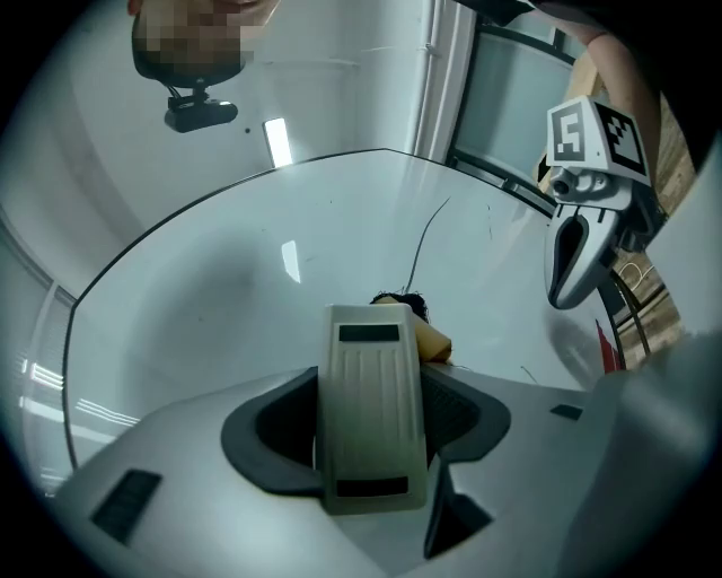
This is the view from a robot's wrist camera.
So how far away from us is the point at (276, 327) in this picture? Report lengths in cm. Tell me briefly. From where the picture was taken, the point at (276, 327) is about 12.5 cm away.
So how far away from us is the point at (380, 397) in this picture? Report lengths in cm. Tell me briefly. From where the picture was taken, the point at (380, 397) is about 7.3 cm away.
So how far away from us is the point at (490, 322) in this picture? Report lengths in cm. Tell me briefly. From where the picture was taken, the point at (490, 322) is about 14.7 cm away.
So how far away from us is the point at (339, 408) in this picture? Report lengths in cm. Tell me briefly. From where the picture was taken, the point at (339, 408) is about 6.9 cm away.
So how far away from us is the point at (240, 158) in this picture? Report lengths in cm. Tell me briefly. From where the picture was taken, the point at (240, 158) is about 127.7 cm away.
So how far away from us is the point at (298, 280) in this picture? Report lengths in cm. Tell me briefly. From where the picture was taken, the point at (298, 280) is about 15.5 cm away.
